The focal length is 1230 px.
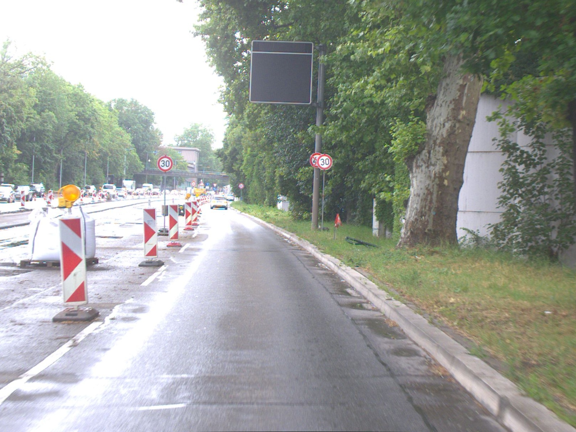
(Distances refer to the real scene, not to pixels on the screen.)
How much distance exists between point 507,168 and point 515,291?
1366cm

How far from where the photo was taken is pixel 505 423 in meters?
8.48

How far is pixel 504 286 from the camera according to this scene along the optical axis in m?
17.9

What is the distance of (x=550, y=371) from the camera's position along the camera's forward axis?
9409mm

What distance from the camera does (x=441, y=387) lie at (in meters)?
9.79

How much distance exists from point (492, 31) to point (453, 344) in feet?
10.2

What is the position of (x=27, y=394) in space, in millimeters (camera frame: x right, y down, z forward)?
(-1954, 1335, 9280)

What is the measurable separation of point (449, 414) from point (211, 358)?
133 inches

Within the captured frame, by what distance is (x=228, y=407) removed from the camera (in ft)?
29.3

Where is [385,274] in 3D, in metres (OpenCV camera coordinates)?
(1.68, 1.01, 21.41)

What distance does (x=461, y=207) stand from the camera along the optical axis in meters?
26.8

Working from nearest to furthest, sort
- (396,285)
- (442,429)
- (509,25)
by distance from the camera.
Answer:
(442,429) < (509,25) < (396,285)

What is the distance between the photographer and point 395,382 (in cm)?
993

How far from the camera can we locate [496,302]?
49.4ft

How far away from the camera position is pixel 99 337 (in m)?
13.0

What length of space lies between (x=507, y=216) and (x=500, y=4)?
19.1m

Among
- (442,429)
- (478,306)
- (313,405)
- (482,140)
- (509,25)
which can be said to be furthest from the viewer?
(482,140)

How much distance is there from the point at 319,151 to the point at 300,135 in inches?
287

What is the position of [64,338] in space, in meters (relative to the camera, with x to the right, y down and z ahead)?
(-2.31, 1.26, 12.75)

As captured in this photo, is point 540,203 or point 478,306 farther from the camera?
point 540,203

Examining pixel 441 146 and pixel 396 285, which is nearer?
pixel 396 285

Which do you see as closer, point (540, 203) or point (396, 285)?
point (396, 285)

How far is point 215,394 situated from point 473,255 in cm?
1635
